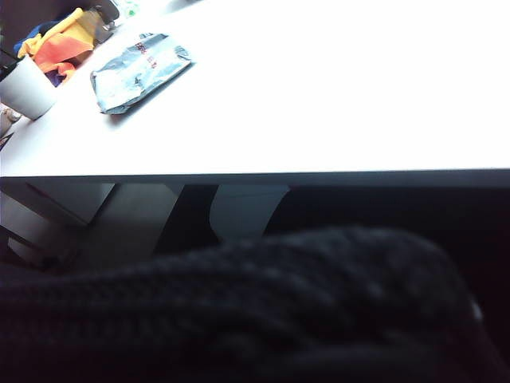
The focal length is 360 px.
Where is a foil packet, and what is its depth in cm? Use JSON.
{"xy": [139, 70], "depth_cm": 80.1}
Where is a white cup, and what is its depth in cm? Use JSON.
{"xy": [28, 88], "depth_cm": 113.6}
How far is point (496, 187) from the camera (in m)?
0.302
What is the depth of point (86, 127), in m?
0.867
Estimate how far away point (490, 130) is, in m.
0.316
